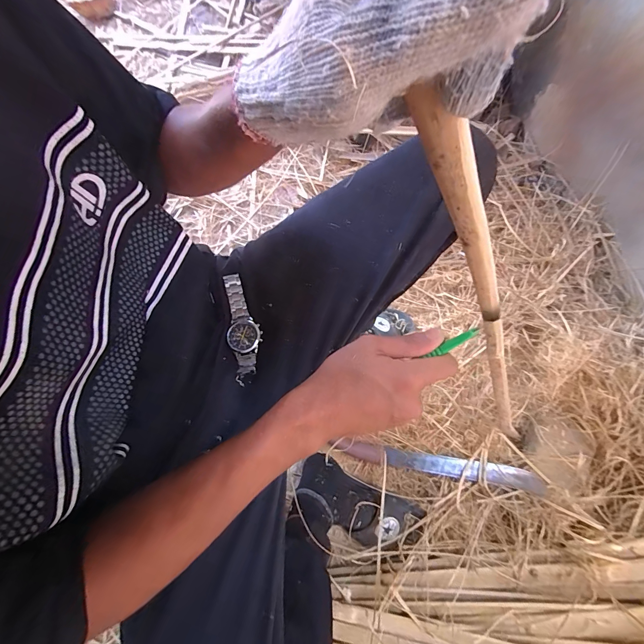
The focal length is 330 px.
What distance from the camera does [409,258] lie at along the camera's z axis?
36.4 centimetres

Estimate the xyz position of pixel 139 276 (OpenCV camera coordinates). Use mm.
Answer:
(-177, -45, 324)

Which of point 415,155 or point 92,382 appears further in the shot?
point 415,155

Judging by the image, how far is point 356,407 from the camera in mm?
257

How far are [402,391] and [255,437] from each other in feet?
0.386

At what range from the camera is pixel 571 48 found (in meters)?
0.759

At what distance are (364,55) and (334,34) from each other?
1.4cm

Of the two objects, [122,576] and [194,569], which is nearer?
[122,576]

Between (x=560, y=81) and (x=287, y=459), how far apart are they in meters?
1.057

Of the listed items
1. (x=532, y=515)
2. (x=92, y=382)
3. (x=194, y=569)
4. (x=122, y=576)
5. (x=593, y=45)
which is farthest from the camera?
(x=593, y=45)

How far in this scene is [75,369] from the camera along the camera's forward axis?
9.74 inches

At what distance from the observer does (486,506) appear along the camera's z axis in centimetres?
60.5

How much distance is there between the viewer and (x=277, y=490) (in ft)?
1.207

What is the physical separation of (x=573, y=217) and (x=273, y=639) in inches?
38.50

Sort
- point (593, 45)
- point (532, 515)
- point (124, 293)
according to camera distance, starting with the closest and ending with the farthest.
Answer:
1. point (124, 293)
2. point (532, 515)
3. point (593, 45)

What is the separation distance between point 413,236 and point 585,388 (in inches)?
21.10

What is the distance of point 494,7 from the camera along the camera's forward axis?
8.8cm

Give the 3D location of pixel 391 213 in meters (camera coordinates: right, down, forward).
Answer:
(0.074, -0.116, 0.359)

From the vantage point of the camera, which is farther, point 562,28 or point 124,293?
point 562,28

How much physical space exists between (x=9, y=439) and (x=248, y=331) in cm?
21.8

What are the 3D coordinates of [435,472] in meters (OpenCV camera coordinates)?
(0.213, 0.282, 0.629)

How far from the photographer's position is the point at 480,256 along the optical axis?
0.209 m

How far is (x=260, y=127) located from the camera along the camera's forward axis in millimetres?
182
